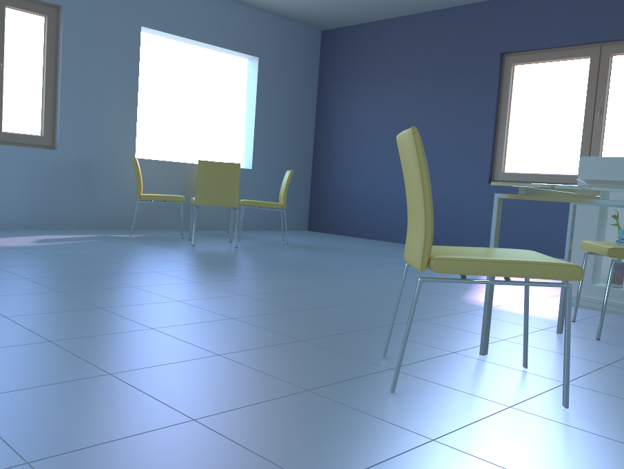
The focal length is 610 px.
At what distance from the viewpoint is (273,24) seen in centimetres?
710

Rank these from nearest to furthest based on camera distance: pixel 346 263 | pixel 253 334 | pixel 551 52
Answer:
pixel 253 334 < pixel 346 263 < pixel 551 52

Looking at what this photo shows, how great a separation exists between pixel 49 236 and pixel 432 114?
395cm

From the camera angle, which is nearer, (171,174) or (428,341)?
(428,341)

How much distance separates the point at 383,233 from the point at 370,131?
120 cm

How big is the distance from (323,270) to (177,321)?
1.87m

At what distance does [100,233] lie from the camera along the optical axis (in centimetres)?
550

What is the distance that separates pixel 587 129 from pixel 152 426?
5.14 metres

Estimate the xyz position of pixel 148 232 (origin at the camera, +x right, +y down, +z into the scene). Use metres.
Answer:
(-1.58, -0.02, 5.91)

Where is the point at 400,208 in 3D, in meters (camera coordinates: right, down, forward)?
(0.99, -0.29, 6.79)

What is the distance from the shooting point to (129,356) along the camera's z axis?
1.78 m

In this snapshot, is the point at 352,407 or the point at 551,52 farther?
the point at 551,52

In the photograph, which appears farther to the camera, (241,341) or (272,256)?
(272,256)

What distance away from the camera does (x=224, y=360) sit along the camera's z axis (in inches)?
71.3

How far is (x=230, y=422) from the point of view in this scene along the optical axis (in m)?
1.34

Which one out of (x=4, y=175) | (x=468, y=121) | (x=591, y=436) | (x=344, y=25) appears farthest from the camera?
(x=344, y=25)

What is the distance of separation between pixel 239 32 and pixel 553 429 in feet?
20.1

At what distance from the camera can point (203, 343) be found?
199cm

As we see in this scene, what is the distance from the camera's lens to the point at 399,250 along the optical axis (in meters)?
5.96

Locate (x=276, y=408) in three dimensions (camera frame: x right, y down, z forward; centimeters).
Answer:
(-8, 41, 144)

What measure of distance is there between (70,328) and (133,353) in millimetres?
373

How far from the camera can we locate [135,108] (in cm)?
599

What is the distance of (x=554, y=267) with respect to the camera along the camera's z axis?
1547 mm
